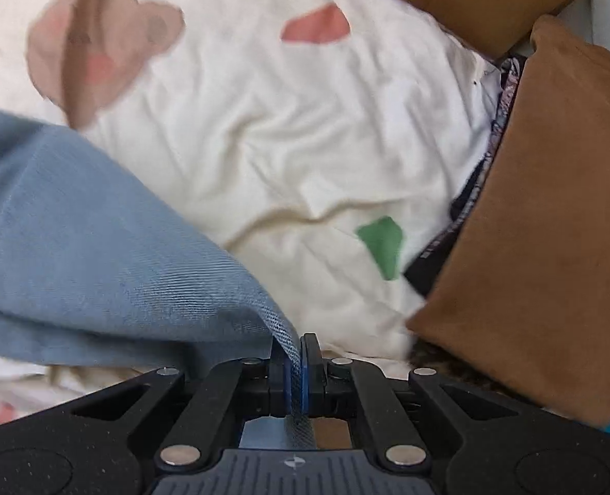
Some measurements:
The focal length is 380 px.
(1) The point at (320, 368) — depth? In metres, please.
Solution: Approx. 0.104m
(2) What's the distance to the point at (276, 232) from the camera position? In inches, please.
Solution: Approx. 12.7in
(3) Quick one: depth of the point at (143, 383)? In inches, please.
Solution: Approx. 3.2in
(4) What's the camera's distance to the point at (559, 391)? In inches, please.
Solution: Approx. 10.3in
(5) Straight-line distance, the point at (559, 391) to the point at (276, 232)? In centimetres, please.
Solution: Approx. 28.4cm
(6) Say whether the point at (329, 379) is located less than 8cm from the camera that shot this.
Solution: No
